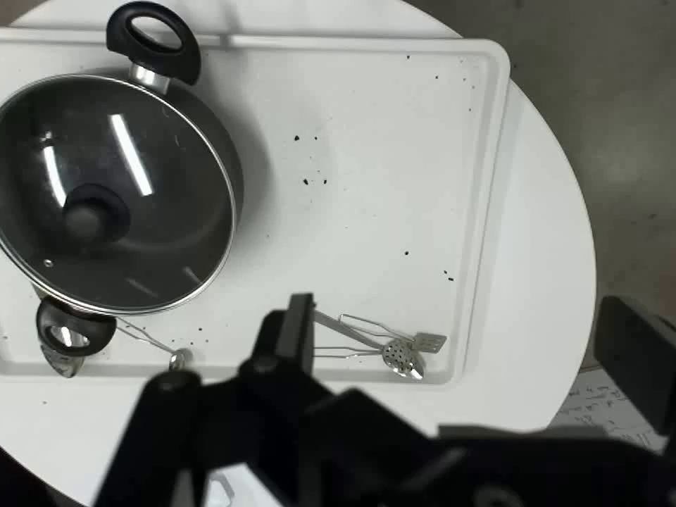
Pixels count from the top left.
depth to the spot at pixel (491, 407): 74cm
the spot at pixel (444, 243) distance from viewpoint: 63cm
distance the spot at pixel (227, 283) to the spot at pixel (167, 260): 8cm
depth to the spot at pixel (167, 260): 64cm
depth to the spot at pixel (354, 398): 10cm
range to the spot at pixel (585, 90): 133cm
